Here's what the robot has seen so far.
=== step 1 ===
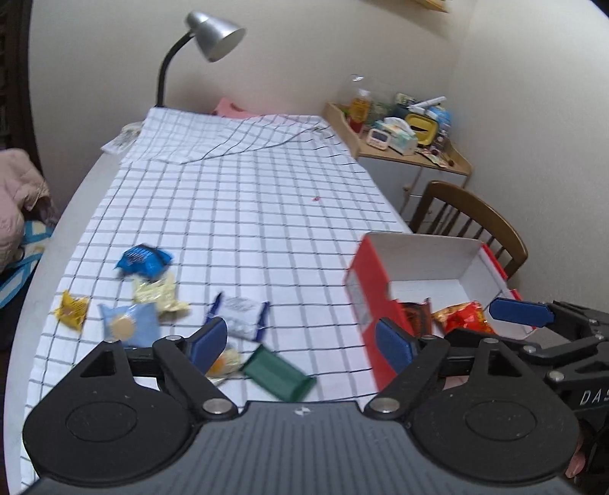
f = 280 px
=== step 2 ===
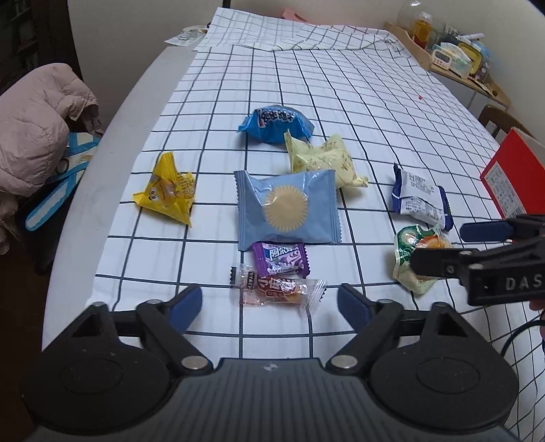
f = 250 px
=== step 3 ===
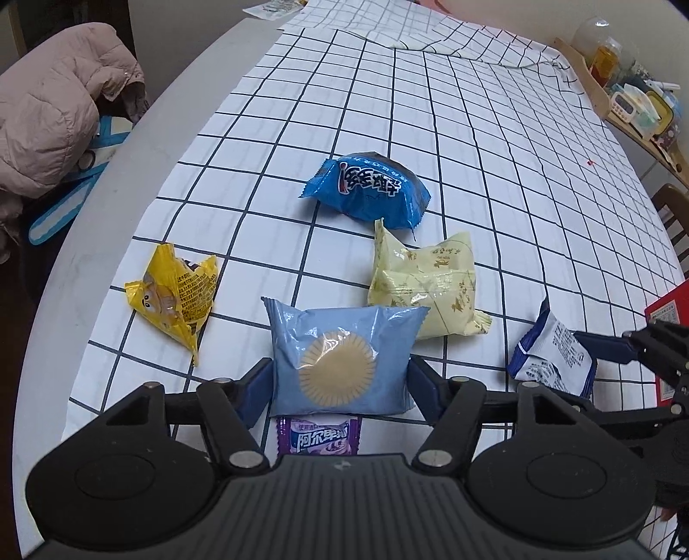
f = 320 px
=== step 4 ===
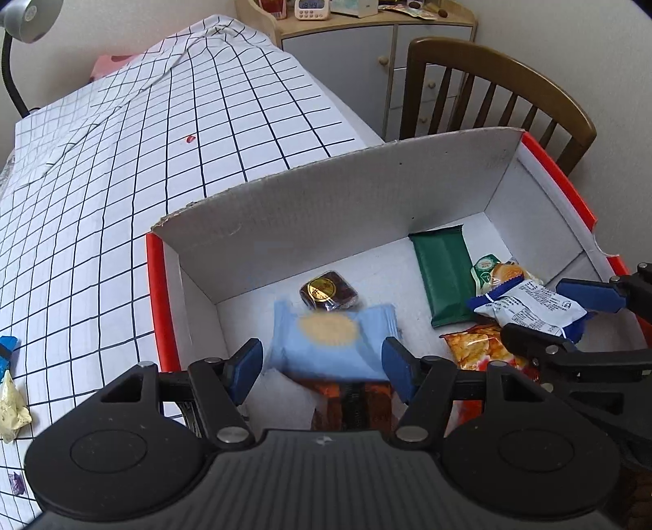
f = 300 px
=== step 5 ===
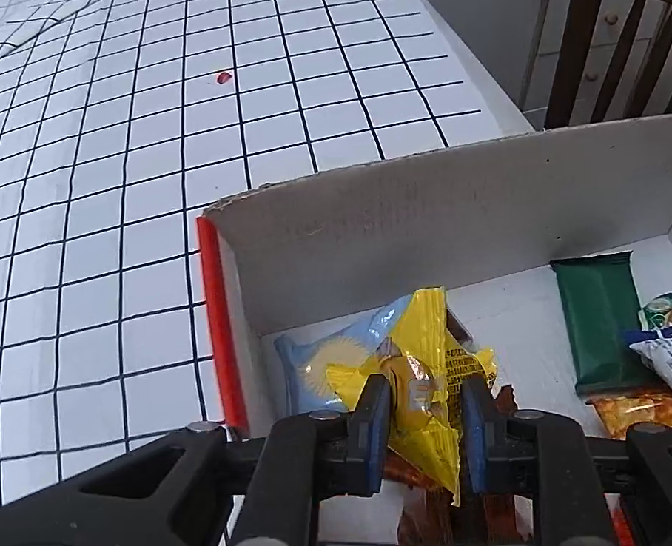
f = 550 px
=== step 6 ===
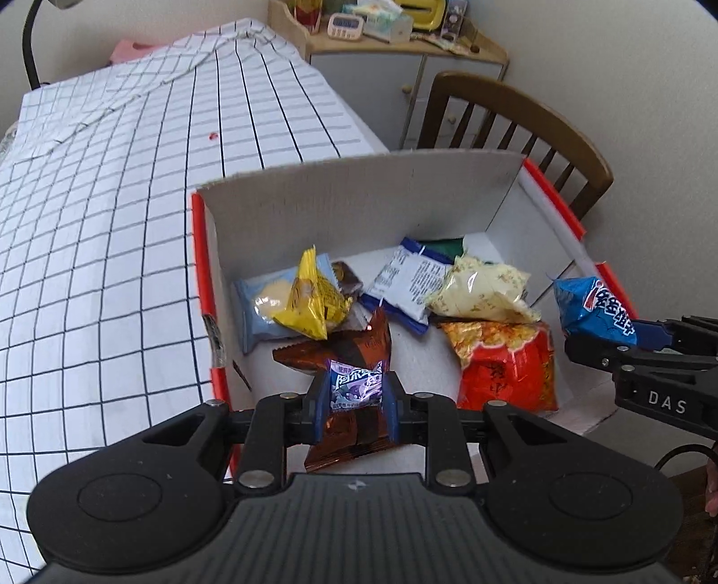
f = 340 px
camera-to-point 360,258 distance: 308 millimetres.
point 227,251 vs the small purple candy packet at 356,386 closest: The small purple candy packet at 356,386.
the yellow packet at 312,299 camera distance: 200 millimetres.
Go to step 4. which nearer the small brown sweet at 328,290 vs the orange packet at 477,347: The orange packet.
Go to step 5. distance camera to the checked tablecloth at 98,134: 427 millimetres.
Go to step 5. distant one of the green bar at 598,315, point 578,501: The green bar at 598,315.
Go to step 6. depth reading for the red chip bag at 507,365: 207 millimetres.
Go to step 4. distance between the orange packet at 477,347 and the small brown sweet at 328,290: 110 millimetres.
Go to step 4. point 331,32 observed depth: 513 millimetres.
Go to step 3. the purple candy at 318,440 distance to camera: 143 millimetres.
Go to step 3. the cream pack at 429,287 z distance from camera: 159 millimetres.
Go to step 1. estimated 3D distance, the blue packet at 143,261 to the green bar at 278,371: 249 millimetres.
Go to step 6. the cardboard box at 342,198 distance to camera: 246 millimetres.
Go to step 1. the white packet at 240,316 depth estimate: 376 millimetres.
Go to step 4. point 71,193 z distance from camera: 337 millimetres.
